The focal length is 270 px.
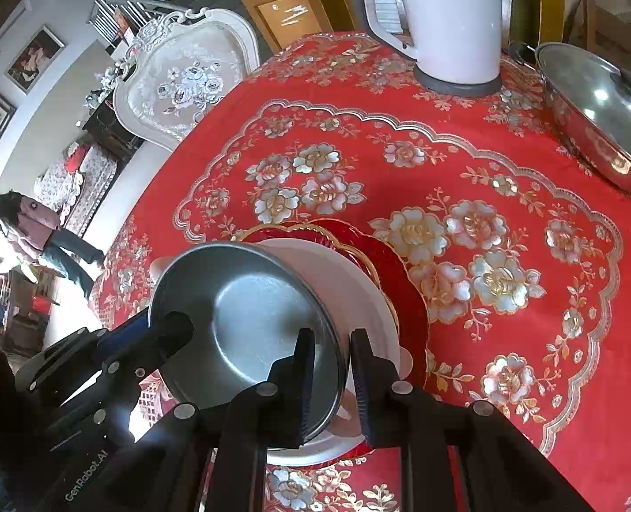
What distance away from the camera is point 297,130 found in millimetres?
365

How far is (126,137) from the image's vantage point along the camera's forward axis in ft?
7.959

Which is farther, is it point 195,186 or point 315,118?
point 195,186

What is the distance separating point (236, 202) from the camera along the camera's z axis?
1.149 ft

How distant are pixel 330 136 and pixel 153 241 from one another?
328mm

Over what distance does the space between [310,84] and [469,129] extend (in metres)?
0.285

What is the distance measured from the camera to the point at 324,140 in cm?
33.7

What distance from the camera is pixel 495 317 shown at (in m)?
0.191

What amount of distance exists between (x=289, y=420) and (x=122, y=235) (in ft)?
1.848

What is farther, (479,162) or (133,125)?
(133,125)

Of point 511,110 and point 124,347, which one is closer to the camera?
point 124,347

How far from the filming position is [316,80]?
411mm

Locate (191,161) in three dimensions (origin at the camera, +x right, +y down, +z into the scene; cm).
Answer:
(-23.2, -17.8, 44.7)

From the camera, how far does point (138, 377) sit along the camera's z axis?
0.100 metres

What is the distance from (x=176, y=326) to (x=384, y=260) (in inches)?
5.72

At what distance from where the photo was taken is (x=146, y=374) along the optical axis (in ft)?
0.342

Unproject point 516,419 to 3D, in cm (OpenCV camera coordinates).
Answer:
(16.8, 13.6, 14.9)

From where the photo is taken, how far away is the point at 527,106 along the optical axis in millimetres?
250

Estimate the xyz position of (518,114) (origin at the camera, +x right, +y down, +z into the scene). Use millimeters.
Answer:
(268, -195, 250)

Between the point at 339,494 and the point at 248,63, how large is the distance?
0.995 metres

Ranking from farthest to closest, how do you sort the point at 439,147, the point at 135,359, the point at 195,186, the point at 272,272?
the point at 195,186, the point at 439,147, the point at 272,272, the point at 135,359

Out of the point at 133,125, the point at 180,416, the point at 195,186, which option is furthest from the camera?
the point at 133,125

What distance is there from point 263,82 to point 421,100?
0.339 metres
